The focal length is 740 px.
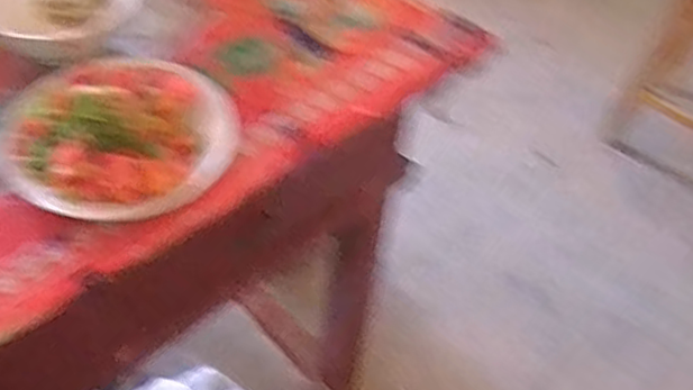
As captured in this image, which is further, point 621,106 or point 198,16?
point 621,106

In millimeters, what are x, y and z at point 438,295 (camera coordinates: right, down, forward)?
(192, 219, 1653)

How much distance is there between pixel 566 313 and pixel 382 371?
1.400 ft

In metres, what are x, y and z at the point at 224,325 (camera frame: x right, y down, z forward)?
(-0.256, 0.273, 1.520)

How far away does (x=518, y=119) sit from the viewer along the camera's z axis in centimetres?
190.6

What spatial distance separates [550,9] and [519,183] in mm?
559

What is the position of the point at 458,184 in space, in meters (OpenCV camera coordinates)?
(0.246, -0.018, 1.785)

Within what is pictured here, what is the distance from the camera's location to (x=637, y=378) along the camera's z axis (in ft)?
5.274

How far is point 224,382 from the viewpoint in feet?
4.686

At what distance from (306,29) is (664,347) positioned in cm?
119.6

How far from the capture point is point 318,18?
2.641ft

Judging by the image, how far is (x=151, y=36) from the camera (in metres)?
0.746

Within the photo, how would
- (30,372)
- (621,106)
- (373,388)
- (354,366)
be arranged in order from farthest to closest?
1. (621,106)
2. (373,388)
3. (354,366)
4. (30,372)

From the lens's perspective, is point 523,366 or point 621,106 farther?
point 621,106

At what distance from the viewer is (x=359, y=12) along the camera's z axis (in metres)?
0.818

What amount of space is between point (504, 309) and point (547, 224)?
246 mm

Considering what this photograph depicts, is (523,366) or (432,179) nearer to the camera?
(523,366)

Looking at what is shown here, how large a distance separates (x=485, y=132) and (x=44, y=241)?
55.45 inches

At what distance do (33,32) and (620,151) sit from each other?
1.523 metres

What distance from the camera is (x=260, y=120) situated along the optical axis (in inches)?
26.91

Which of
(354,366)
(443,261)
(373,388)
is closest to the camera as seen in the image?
(354,366)

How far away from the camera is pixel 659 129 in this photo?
187.0 centimetres

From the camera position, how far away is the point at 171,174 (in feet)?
2.012
